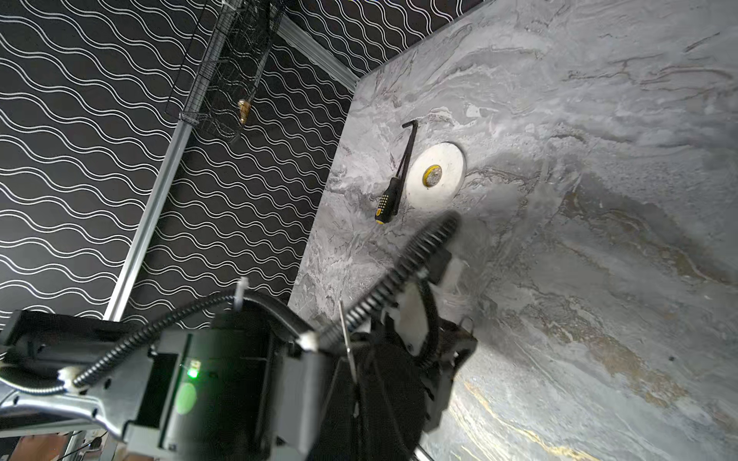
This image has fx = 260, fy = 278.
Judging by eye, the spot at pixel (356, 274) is 0.561 m from the camera.
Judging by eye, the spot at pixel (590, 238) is 0.273 m from the camera.
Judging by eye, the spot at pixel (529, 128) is 0.358 m from the camera.
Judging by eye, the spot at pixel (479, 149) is 0.411 m from the camera.
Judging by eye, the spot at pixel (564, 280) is 0.279 m from the camera.
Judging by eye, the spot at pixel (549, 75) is 0.357 m from the camera.
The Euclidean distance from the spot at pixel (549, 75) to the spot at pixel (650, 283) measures 0.274 m.
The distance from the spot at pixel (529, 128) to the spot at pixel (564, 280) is 0.199 m.
